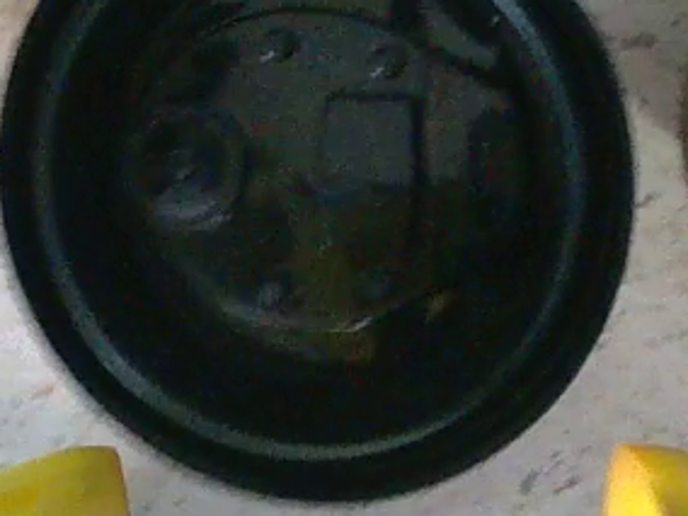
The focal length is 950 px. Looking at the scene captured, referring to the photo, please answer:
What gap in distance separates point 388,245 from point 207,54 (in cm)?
4.1

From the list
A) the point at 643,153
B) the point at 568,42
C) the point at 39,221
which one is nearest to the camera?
the point at 568,42

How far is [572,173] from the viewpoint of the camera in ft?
0.40

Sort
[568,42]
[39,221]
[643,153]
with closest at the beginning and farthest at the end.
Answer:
1. [568,42]
2. [39,221]
3. [643,153]

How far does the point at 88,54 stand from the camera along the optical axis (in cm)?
13.9

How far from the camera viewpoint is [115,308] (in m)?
0.15

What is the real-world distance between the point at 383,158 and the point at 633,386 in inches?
3.55

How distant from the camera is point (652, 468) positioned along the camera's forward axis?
8.5cm

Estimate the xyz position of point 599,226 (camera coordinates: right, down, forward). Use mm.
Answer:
(33, -4, 122)

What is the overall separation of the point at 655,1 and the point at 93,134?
123 mm

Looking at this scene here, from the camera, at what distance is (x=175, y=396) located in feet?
0.47

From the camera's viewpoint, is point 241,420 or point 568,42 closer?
point 568,42

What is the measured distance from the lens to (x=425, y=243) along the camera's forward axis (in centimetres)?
14.7

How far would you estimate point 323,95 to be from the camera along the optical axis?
14.6 cm

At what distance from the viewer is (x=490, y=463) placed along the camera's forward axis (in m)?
0.21

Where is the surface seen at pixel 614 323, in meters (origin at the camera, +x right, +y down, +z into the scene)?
(0.057, 0.013, 0.203)

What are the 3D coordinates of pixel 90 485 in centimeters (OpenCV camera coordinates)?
(-2.2, 2.0, 8.6)

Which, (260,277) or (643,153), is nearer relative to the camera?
(260,277)

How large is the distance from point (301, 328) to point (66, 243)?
0.127ft

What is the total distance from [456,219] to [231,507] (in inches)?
3.78

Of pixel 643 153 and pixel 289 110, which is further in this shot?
pixel 643 153

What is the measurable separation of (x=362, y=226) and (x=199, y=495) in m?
0.09

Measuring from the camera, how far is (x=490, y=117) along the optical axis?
0.14 meters
